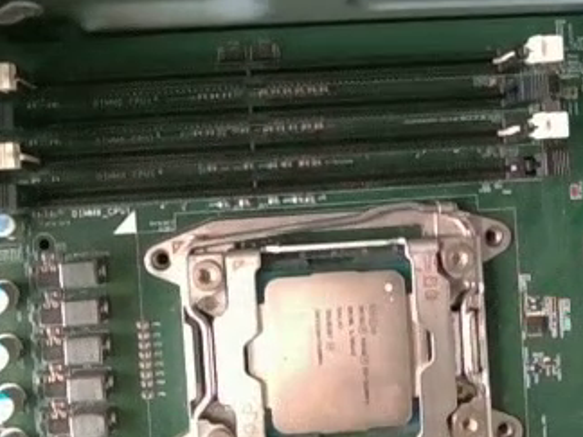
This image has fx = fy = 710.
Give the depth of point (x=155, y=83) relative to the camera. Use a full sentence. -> The depth of point (x=155, y=83) is 20 cm.
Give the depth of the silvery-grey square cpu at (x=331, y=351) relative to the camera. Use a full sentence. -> The depth of the silvery-grey square cpu at (x=331, y=351) is 19 cm.
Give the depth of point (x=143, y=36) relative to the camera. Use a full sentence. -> The depth of point (x=143, y=36) is 20 cm.
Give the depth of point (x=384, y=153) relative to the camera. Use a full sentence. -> The depth of point (x=384, y=153) is 20 cm.
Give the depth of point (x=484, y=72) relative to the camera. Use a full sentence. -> The depth of point (x=484, y=72) is 20 cm.
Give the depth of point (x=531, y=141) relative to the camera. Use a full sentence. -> The depth of point (x=531, y=141) is 19 cm.
